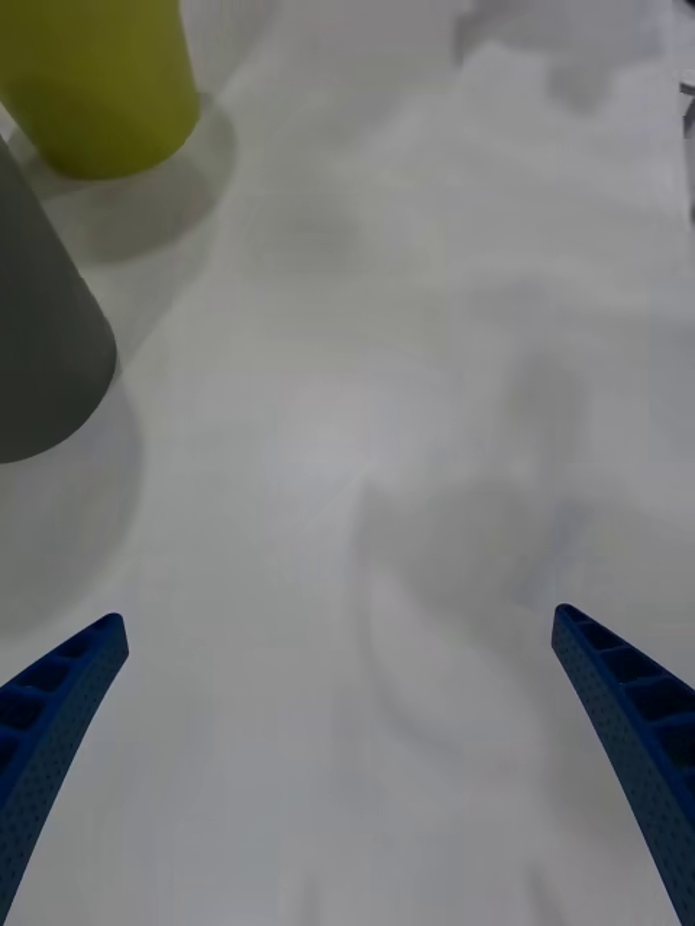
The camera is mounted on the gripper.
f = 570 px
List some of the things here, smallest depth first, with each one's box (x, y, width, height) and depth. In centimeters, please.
dark gray cup: [0, 140, 116, 323], 35.9 cm
yellow-green cup: [0, 0, 198, 179], 43.0 cm

